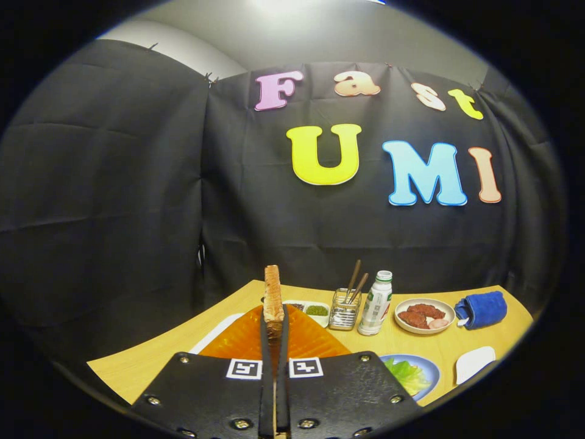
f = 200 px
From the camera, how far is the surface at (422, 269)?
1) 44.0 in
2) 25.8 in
2

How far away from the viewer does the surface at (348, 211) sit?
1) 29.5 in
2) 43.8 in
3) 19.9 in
1

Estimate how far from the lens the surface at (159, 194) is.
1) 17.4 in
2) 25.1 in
2

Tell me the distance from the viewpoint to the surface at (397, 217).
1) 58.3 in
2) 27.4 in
2

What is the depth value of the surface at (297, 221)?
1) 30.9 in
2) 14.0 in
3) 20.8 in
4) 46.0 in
1

